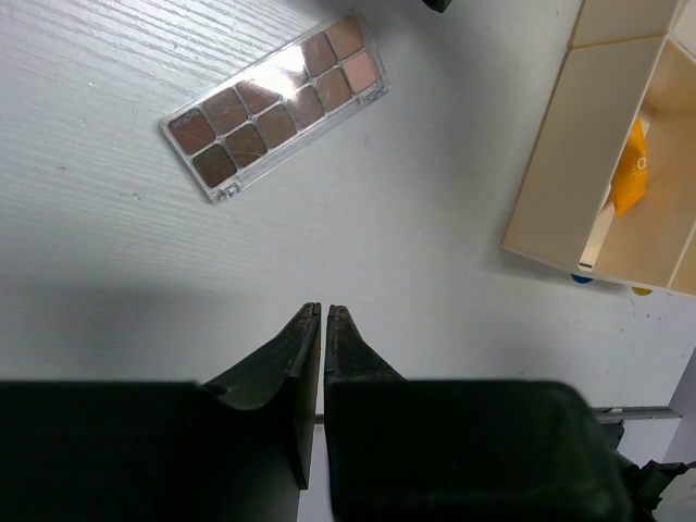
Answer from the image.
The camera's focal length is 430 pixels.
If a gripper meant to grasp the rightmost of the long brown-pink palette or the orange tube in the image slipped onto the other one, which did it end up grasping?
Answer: the long brown-pink palette
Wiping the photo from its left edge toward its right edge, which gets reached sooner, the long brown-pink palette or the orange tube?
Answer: the long brown-pink palette
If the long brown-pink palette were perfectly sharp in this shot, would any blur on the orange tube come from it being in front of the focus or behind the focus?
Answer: behind the focus
